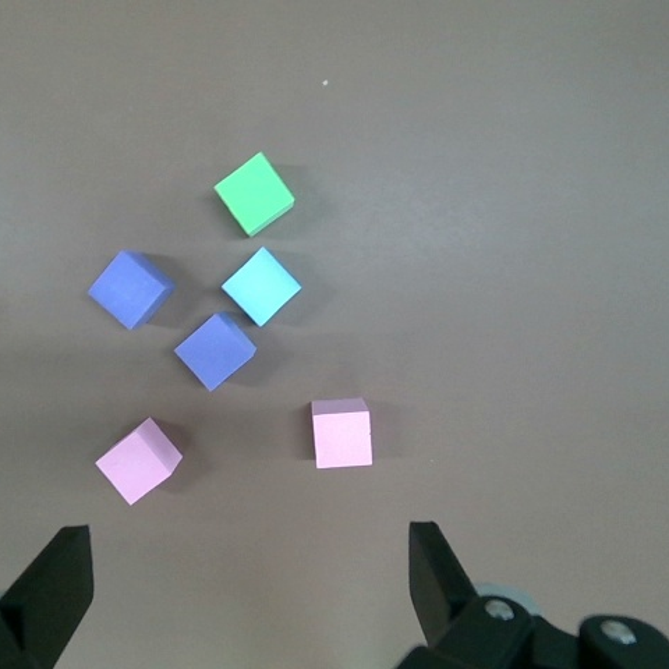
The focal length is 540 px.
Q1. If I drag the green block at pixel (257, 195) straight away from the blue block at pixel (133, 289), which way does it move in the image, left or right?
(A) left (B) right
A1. (B) right

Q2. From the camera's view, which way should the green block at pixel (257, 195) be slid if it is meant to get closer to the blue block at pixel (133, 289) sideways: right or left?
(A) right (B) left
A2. (B) left

